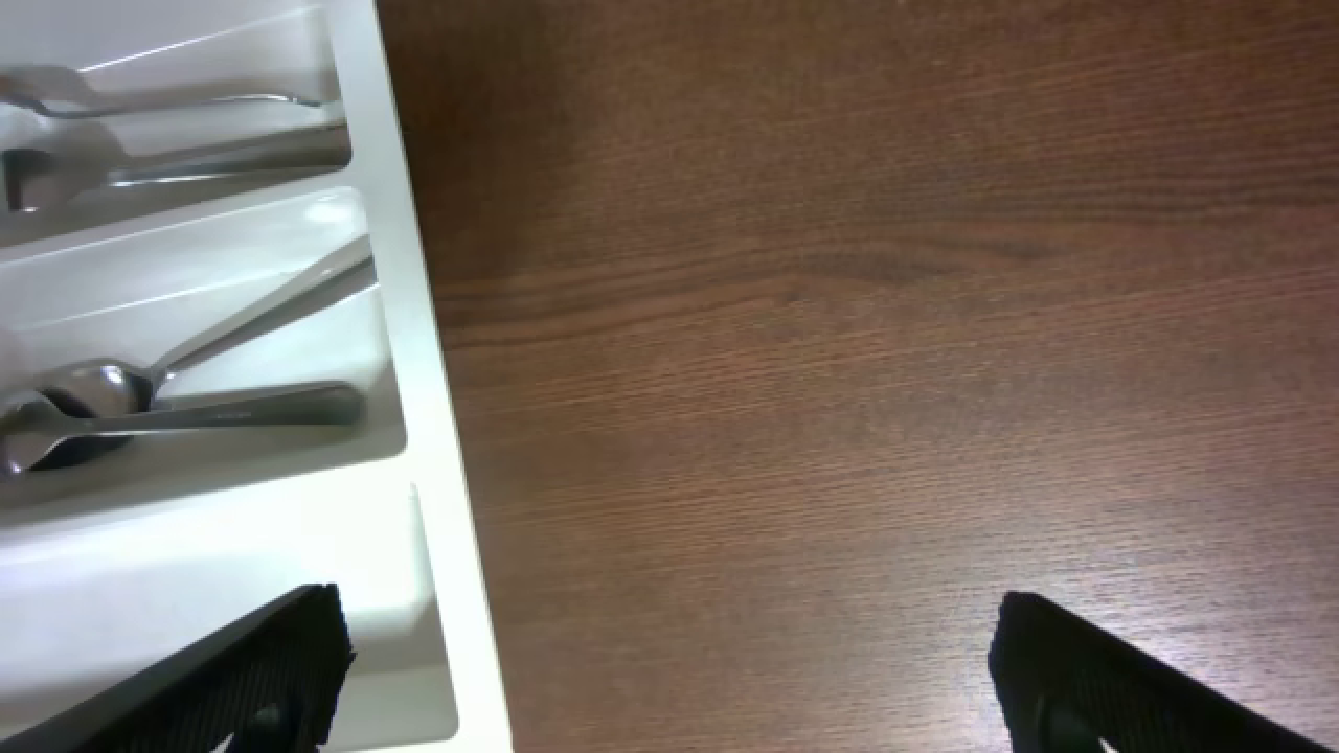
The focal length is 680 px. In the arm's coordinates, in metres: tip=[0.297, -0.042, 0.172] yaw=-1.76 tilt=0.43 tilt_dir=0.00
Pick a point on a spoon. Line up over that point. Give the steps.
Spoon: at (38, 427)
Spot straight below the gripper: (704, 457)
Error right in the picture ≈ -0.294 m
Error up in the picture ≈ 0.007 m
Picture right, in the arm's axes = (cos(yaw), sin(yaw)) = (cos(-1.76), sin(-1.76)) = (-0.188, -0.982)
Picture up, in the arm's axes = (-sin(yaw), cos(yaw)) = (0.982, -0.188)
Move = error right × picture right + error up × picture up = -0.294 × (-0.188, -0.982) + 0.007 × (0.982, -0.188) = (0.062, 0.287) m
Goal = tip + move = (0.297, -0.042) + (0.062, 0.287) = (0.359, 0.245) m
Distance to move = √(0.062² + 0.287²) = 0.294 m
Already lined up (within 0.02 m)? 0.294 ≥ 0.02, so no
